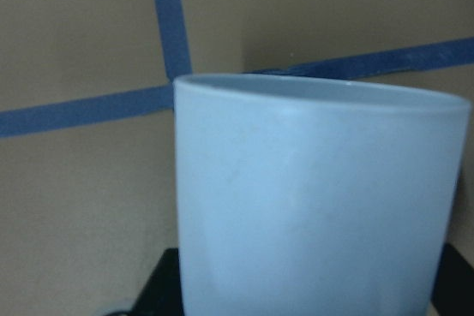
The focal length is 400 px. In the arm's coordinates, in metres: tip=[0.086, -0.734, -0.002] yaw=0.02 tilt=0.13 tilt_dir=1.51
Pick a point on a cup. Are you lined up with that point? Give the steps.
Cup: pixel (317, 182)
Where the gripper would land: (305, 254)
Error right in the image: about -0.001 m
Error up in the image: about 0.040 m
Image right, in the arm's axes = (cos(yaw), sin(yaw)) = (cos(0.02), sin(0.02)) = (1.000, 0.020)
Image up, in the arm's axes = (-sin(yaw), cos(yaw)) = (-0.020, 1.000)
Move = error right * image right + error up * image up = -0.001 * (1.000, 0.020) + 0.040 * (-0.020, 1.000) = (-0.002, 0.040) m
New position = tip + move = (0.086, -0.734) + (-0.002, 0.040) = (0.084, -0.694) m
Distance to move = sqrt((-0.002)^2 + 0.040^2) = 0.040 m
Lined up (within 0.02 m)? 0.040 >= 0.02, so no
